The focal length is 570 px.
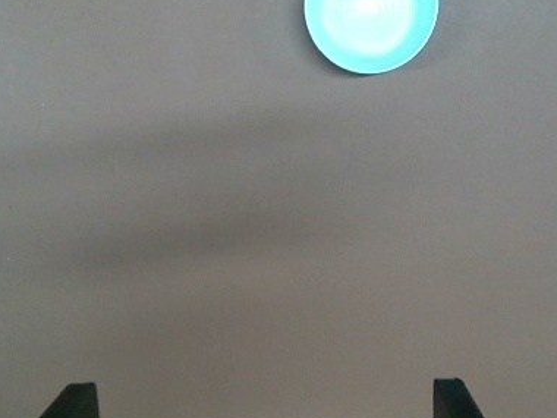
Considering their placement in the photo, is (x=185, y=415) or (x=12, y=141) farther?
(x=185, y=415)

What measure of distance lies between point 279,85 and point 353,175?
118 millimetres

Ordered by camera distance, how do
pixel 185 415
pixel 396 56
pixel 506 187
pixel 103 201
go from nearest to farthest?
pixel 396 56, pixel 506 187, pixel 103 201, pixel 185 415

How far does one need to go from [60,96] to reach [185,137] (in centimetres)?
13.3

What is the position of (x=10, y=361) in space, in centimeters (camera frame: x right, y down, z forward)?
(-30.8, 17.5, 67.3)

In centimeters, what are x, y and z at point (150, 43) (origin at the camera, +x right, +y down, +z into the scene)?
(-12.6, -16.4, 55.8)

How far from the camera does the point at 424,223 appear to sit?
1.929ft

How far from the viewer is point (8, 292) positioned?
0.649 meters

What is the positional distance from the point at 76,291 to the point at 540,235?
503 millimetres

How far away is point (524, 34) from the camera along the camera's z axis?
0.526 m

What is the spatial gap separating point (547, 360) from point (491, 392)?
0.234ft

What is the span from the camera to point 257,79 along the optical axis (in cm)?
56.0

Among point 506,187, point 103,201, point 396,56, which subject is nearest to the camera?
point 396,56

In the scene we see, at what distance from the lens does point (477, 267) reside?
0.596 meters

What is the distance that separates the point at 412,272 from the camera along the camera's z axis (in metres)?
0.604

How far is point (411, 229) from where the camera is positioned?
1.938ft

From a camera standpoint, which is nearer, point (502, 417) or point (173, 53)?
point (173, 53)

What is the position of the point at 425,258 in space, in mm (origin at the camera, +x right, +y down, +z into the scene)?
(156, 53, 598)

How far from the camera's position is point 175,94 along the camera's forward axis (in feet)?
1.873

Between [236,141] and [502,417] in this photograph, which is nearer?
[236,141]

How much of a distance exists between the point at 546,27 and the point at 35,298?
60.6cm

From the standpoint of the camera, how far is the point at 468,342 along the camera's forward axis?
0.622 m

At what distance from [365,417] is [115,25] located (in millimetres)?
504
